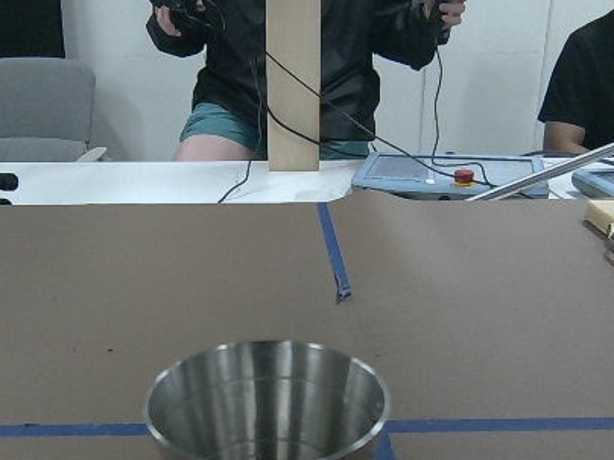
Which is nearer to the camera, would you say: the spot at (578, 102) or the spot at (292, 286)?
A) the spot at (292, 286) B) the spot at (578, 102)
=> A)
What is the distance between the camera and the spot at (529, 289)?
A) 21 centimeters B) 50 centimeters C) 33 centimeters D) 76 centimeters
=> B)
need distance the spot at (529, 289) to the spot at (578, 102)
A) 273 centimeters B) 140 centimeters
=> B)
Along the viewing direction, how far away is the spot at (291, 293)?
A) 12 centimeters B) 19 centimeters C) 49 centimeters D) 30 centimeters
=> C)
Estimate how far from the lens the spot at (452, 192) is.
A) 106 centimeters B) 53 centimeters C) 27 centimeters
=> A)
From where the camera stands, is the spot at (315, 148) or the spot at (278, 430) closer?
A) the spot at (315, 148) B) the spot at (278, 430)
=> B)
